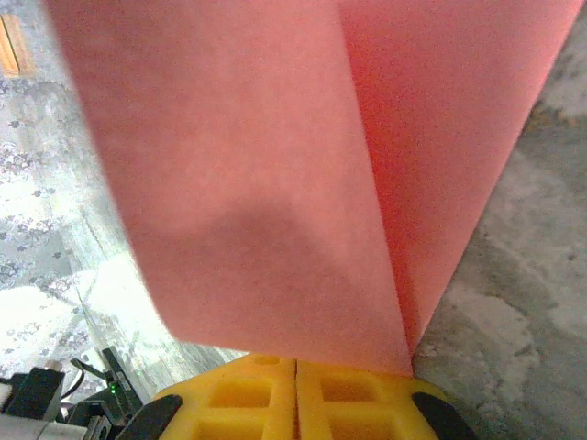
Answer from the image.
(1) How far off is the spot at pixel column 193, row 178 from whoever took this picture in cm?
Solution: 5.6
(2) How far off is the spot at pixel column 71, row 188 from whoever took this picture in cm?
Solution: 35.9
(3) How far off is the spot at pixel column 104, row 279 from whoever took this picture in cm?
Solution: 35.5
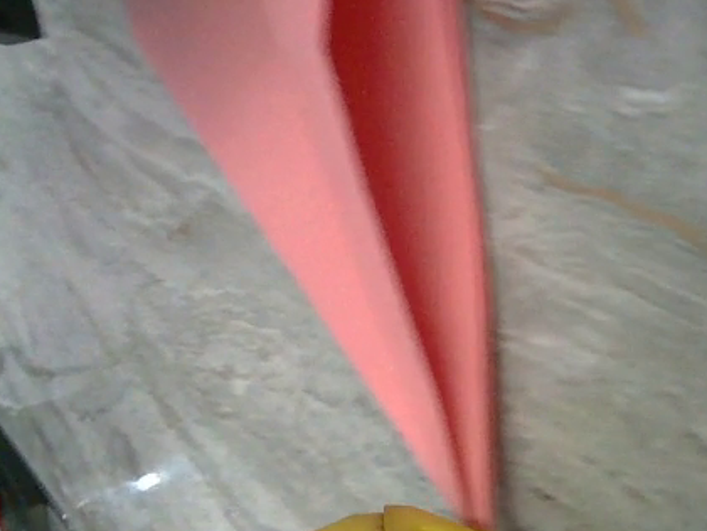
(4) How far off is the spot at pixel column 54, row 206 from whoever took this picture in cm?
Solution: 22.9
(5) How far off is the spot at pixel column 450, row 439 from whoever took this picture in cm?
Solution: 8.4
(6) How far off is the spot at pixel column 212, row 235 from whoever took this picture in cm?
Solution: 14.7
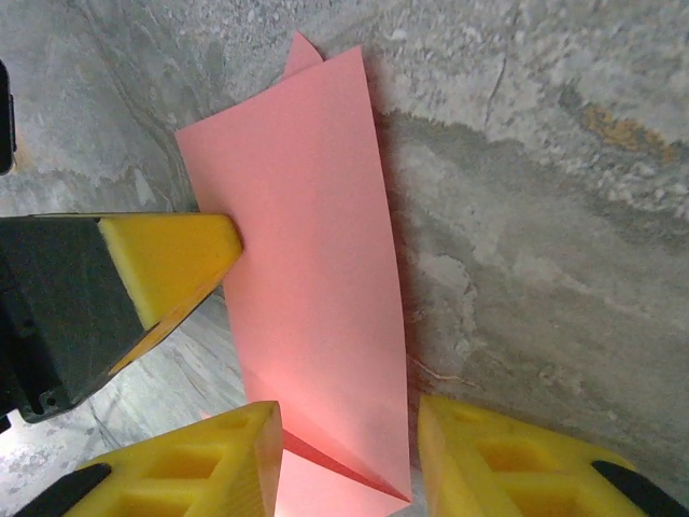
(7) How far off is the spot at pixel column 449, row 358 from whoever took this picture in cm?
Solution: 9.5
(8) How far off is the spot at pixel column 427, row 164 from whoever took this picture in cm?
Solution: 8.3
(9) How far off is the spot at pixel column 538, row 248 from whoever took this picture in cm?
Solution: 7.2
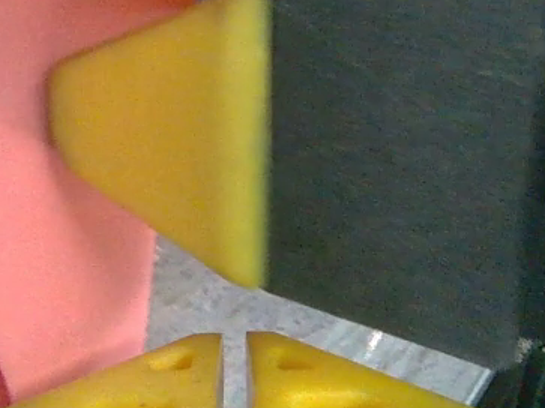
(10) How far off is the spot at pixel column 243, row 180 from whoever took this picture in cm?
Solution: 6.6
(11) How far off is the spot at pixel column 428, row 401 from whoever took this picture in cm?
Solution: 7.2
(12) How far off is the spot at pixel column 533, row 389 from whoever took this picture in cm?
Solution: 34.3
